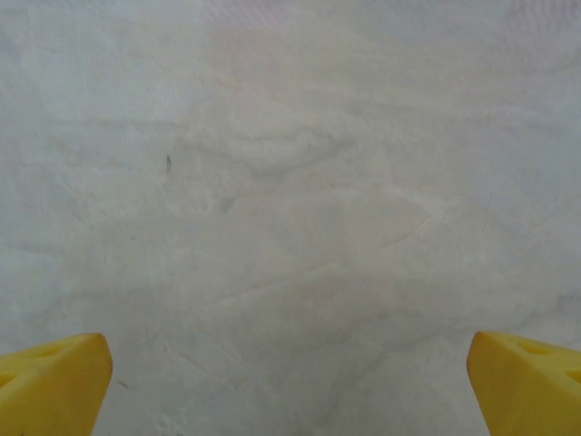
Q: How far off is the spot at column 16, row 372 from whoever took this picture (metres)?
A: 0.070
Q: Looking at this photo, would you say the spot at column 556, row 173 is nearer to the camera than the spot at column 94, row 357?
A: No
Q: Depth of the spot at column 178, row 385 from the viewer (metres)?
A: 0.129
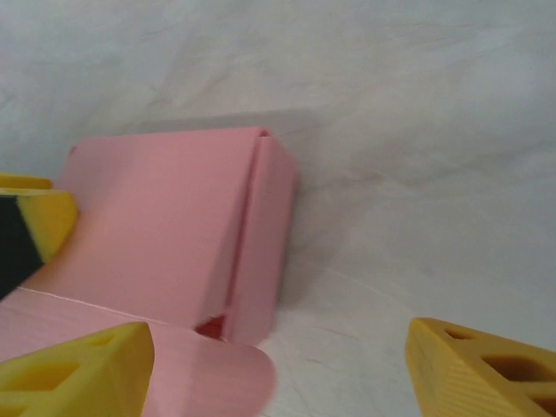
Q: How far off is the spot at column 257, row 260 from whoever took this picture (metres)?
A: 0.174
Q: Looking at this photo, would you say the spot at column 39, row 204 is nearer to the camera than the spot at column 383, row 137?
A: Yes
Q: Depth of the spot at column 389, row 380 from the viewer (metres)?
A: 0.168
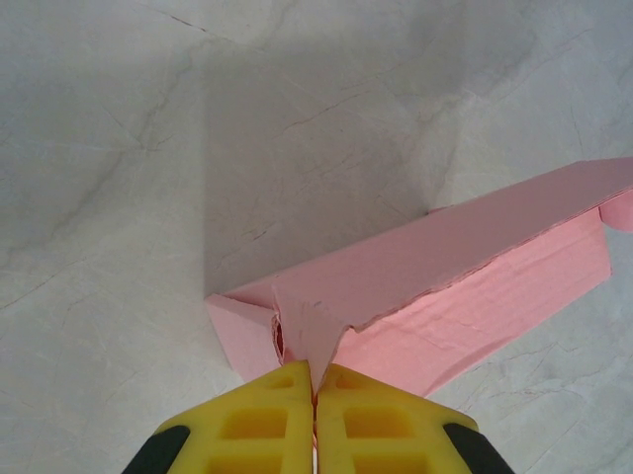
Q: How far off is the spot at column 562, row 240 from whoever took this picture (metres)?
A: 0.149
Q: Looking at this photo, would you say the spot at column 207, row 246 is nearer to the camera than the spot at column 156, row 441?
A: No
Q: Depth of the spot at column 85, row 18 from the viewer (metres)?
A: 0.176
